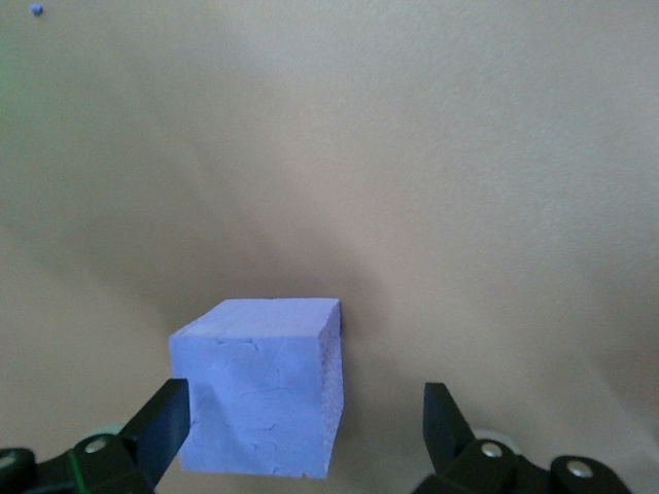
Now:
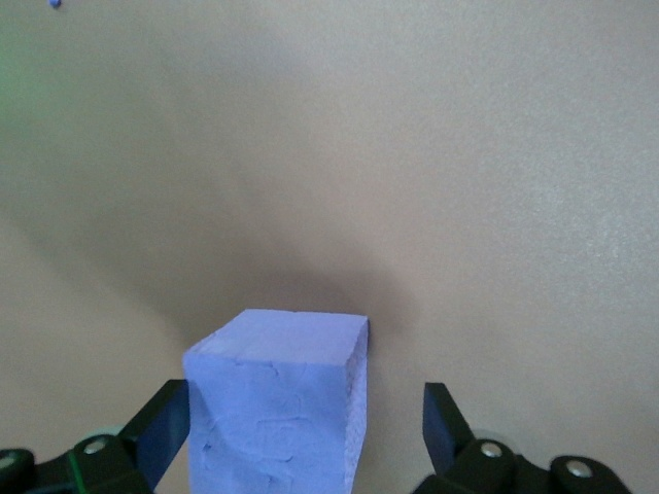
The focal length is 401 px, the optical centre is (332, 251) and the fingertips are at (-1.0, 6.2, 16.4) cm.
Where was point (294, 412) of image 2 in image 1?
[274, 383]
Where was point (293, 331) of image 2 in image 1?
[271, 314]
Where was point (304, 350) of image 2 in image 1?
[281, 327]
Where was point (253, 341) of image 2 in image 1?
[233, 323]
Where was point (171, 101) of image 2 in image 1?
[151, 104]
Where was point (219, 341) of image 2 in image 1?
[202, 325]
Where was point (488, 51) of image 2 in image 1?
[442, 59]
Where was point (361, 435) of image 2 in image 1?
[339, 409]
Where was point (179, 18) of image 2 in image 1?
[156, 26]
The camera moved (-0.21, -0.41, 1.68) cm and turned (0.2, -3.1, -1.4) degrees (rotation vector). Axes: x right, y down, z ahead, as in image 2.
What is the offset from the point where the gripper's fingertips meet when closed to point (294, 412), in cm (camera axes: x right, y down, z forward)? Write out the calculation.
Same point in image 1: (274, 383)
Lens distortion: small
With the camera's turn undone = (274, 383) rotated by (-0.2, 3.1, 1.4) degrees = (293, 382)
Disparity in y = 382 - 412 = -30 px
Pixels from centre = 382 - 251 = 131 px
Depth = (focal length · move down - pixels from centre · move ahead) / disparity = (401 · (-0.41) - 131 · 1.68) / (-30) = (-164.41 - 220.08) / (-30) = -384.49 / (-30) = 12.8 cm
Right of the camera = (x - centre x) · depth / focal length = (294 - 332) · 12.8 / 401 = -1.2 cm
Down from the camera = (y - centre y) · depth / focal length = (412 - 251) · 12.8 / 401 = 5.1 cm
Offset = (right, down, depth) - fingertips = (-1.2, 5.1, 12.8) - (-1.0, 6.2, 16.4) = (-0.2, -1.1, -3.6) cm
Would closing now pinch that exact spot? maybe
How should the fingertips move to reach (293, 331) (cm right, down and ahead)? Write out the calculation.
Same point in image 1: (271, 314)
Lens distortion: small
With the camera's turn undone = (271, 314) rotated by (-0.2, 3.1, 1.4) degrees = (291, 314)
Disparity in y = 314 - 331 = -17 px
Pixels from centre = 314 - 251 = 63 px
Depth = (focal length · move down - pixels from centre · move ahead) / disparity = (401 · (-0.41) - 63 · 1.68) / (-17) = (-164.41 - 105.84) / (-17) = -270.25 / (-17) = 15.9 cm
Right of the camera = (x - centre x) · depth / focal length = (293 - 332) · 15.9 / 401 = -1.5 cm
Down from the camera = (y - centre y) · depth / focal length = (331 - 251) · 15.9 / 401 = 3.2 cm
Offset = (right, down, depth) - fingertips = (-1.5, 3.2, 15.9) - (-1.0, 6.2, 16.4) = (-0.5, -3.0, -0.5) cm
Would closing now pinch that exact spot? no
